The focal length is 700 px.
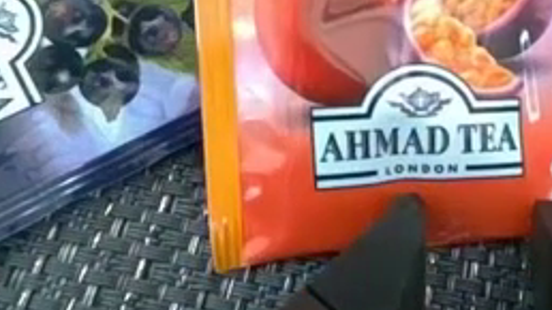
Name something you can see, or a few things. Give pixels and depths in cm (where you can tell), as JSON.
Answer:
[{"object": "dark blackcurrant sachet", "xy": [39, 45]}, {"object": "orange tea sachet", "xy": [401, 24], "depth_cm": 10.0}]

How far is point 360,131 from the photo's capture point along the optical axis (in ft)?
0.327

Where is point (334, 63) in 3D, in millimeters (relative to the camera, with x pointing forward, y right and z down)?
(101, 9, -13)

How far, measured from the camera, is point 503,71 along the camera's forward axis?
9.9cm

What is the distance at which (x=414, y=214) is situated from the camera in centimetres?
9.6

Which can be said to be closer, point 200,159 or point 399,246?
point 399,246

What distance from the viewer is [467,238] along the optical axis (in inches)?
3.85

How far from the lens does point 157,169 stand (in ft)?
0.354

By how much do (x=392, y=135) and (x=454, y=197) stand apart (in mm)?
13

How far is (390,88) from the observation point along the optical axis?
10.0 cm

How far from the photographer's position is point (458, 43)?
9.9cm

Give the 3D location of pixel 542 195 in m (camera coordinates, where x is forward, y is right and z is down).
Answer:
(0.097, 0.039, 0.006)

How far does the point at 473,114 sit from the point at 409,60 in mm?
12

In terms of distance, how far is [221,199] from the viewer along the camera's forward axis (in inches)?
3.95
